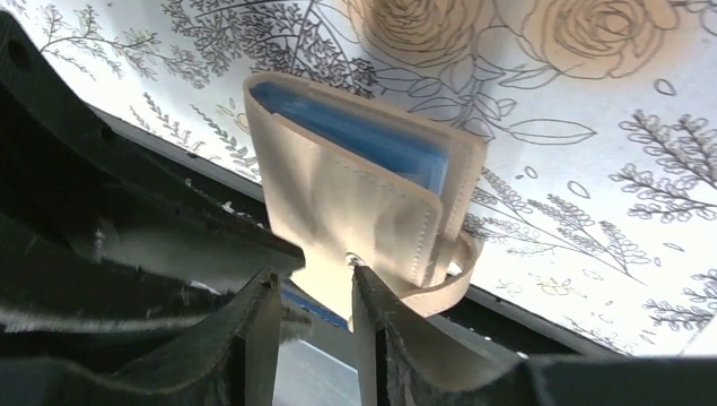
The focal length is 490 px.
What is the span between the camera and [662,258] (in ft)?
0.469

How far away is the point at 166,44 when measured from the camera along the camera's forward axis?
177 millimetres

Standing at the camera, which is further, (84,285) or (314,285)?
(314,285)

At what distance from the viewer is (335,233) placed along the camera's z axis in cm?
17.0

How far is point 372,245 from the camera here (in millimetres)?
163

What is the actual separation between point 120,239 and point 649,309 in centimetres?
16.8

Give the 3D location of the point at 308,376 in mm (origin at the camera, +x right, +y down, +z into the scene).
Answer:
(-42, 144, 401)

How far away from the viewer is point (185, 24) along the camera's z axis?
0.539ft

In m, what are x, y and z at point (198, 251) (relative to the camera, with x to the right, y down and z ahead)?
(-0.053, 0.016, 0.157)

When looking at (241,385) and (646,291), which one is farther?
(646,291)

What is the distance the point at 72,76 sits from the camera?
228 mm

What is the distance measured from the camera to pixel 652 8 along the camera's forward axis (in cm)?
10.0

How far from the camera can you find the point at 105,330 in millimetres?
111

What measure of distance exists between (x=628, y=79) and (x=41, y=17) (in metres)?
0.226

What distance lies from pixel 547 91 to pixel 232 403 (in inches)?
3.96

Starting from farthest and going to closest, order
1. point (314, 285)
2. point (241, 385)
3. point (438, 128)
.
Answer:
point (314, 285), point (438, 128), point (241, 385)

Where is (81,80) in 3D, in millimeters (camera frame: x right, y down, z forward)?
(-135, -59, 228)

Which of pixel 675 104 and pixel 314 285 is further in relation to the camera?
pixel 314 285

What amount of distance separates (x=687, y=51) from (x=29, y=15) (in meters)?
0.244

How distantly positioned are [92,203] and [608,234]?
148mm

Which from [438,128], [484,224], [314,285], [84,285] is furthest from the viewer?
[314,285]

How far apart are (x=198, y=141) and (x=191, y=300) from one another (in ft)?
0.342

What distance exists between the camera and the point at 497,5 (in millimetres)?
113
